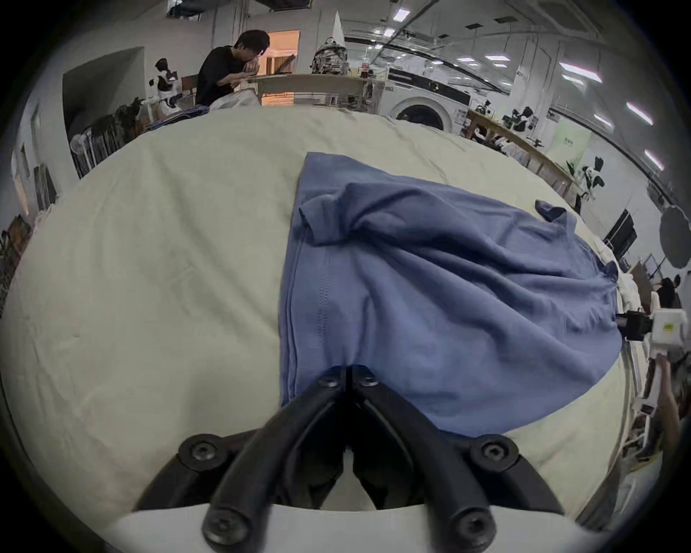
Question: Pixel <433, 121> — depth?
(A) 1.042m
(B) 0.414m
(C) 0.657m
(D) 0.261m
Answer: (A)

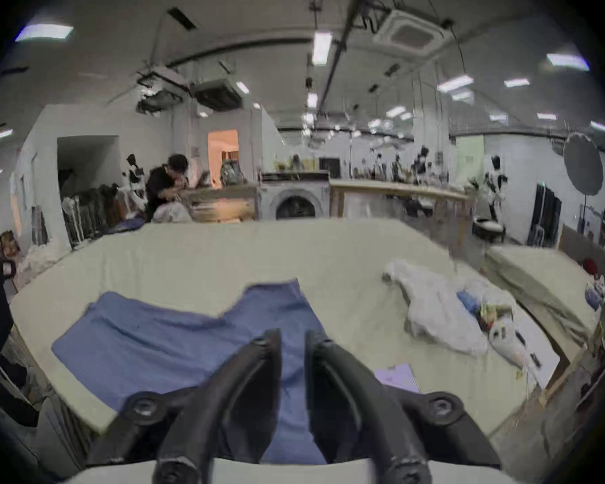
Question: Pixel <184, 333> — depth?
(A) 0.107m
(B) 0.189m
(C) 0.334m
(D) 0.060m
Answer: (C)

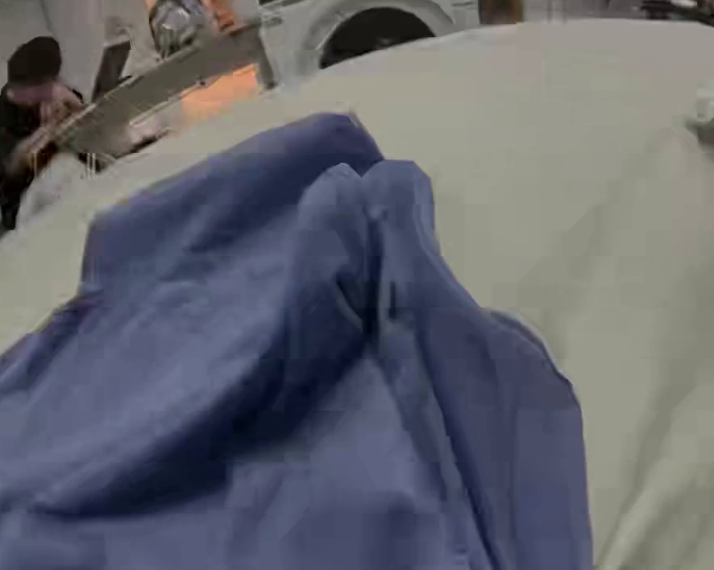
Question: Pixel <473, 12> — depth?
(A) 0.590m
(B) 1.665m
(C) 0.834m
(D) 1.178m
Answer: (D)

